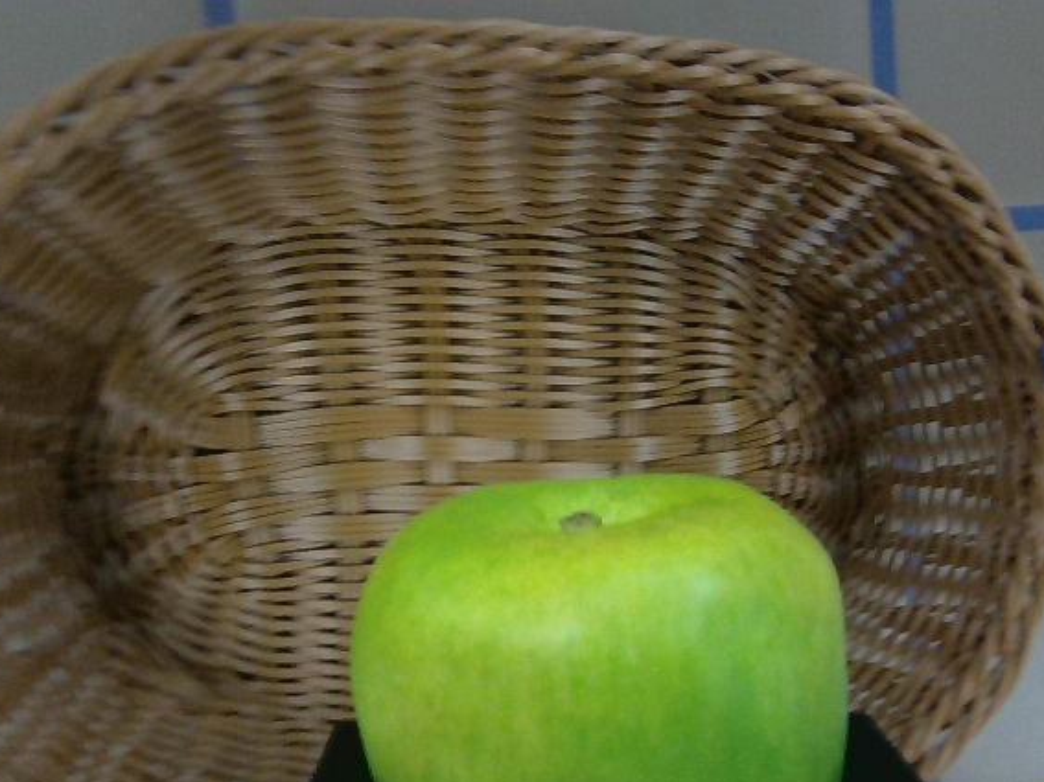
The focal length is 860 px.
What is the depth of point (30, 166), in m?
0.203
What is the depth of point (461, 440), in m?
0.280
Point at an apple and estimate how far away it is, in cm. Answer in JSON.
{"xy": [599, 665], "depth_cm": 12.5}
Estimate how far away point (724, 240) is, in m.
0.291
